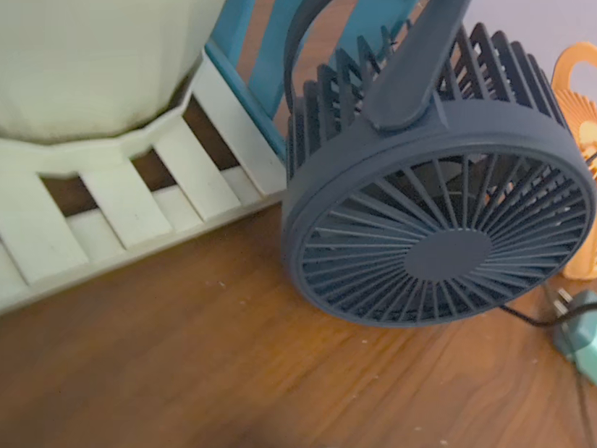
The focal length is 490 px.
Prompt: If you measured straight from the spot at pixel column 236, row 154 to the spot at pixel column 40, row 375 with a ruler, what would you get?
A. 17.1 centimeters
B. 10.5 centimeters
Response: B

Prompt: distance from the spot at pixel column 537, row 378 to the spot at pixel column 225, row 235?
A. 8.6 centimeters
B. 17.9 centimeters
Response: B

Prompt: Not the pixel distance, the real one: how far is the spot at pixel column 564, row 162 from the spot at pixel column 239, row 221?
A. 14.5 centimeters
B. 6.7 centimeters
Response: A

Prompt: Check: the spot at pixel column 225, row 235 nearer than 56 centimeters to camera?
A. Yes
B. No
Response: A

